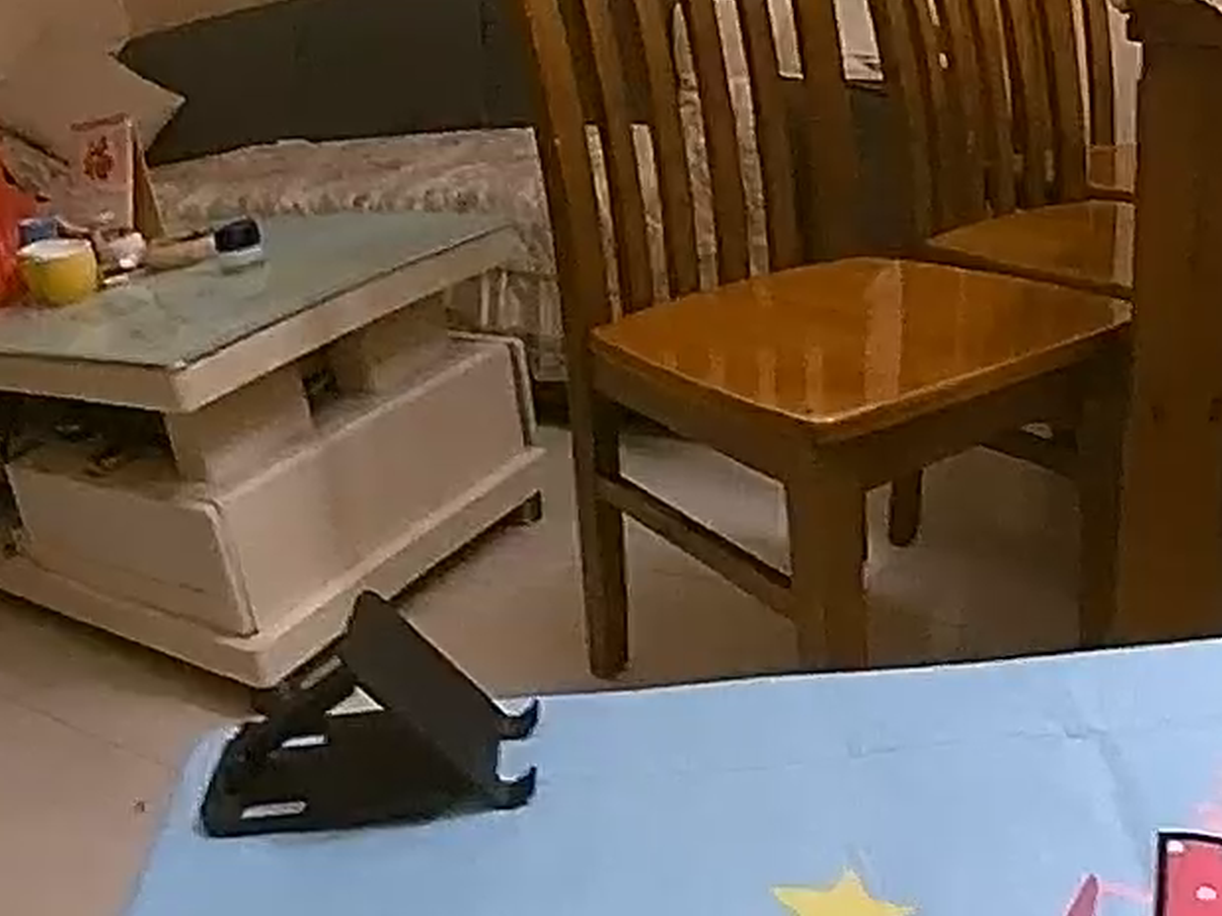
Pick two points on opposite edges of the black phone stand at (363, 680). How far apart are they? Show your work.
Actual size ≈ 9.3 cm
Endpoints: (359, 601), (372, 828)
Size in pixels = √((372 − 359)² + (828 − 601)²) = 227 px
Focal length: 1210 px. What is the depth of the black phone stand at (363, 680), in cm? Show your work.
Distance from the camera = focal length × actual size / size in pixels = 1210 × 9.3 / 227 = 49.6 cm
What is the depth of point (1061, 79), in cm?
152.1
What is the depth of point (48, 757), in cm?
136.2
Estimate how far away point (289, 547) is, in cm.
137.8
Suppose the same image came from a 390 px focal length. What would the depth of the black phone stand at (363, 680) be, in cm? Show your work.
Distance from the camera = focal length × actual size / size in pixels = 390 × 9.3 / 227 = 16.0 cm
